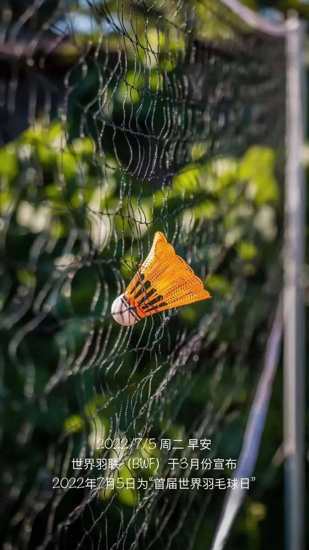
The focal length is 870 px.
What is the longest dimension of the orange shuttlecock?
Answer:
~7.7 centimetres
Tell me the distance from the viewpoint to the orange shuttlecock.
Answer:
~74.8 centimetres
